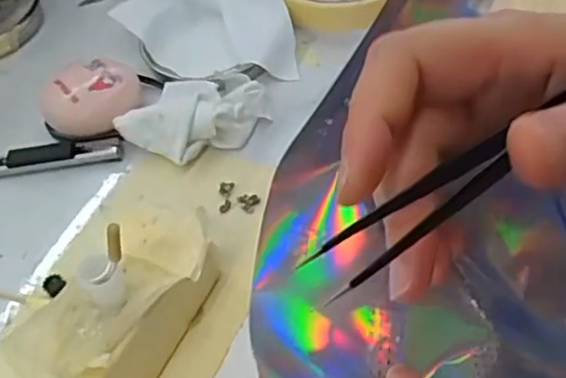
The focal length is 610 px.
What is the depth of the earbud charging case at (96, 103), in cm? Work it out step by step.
Endpoints: (39, 100), (141, 99)
Actual size ≈ 5.1 cm
Size in the image = sqrt((141 - 39)^2 + (100 - 99)^2) = 102 px
Distance = focal length * actual size / size in the image = 610 * 5.1 / 102 = 30.5 cm
